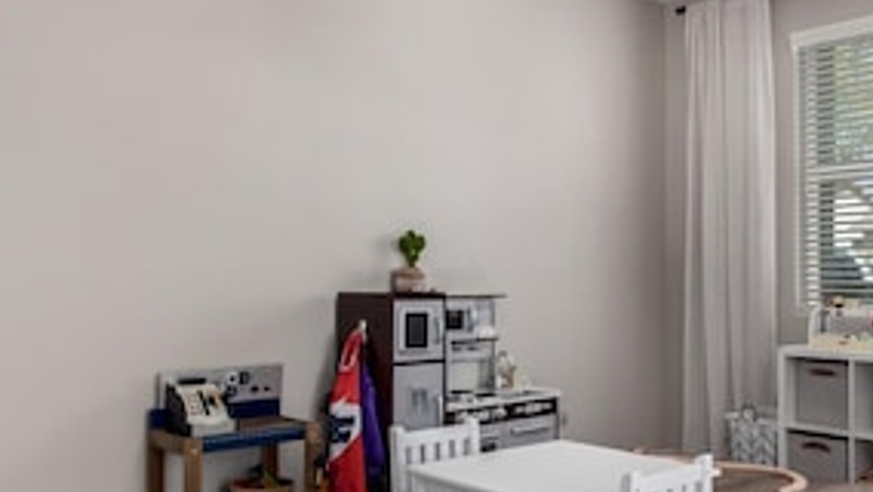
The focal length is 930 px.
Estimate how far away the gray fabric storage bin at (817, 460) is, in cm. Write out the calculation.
Edges: (785, 457), (848, 457)
True span ~ 31.3 cm
Apparent span = 848 - 785 = 63 px
Distance from the camera = focal length * true span / apparent span = 930 * 31.3 / 63 = 462.0 cm
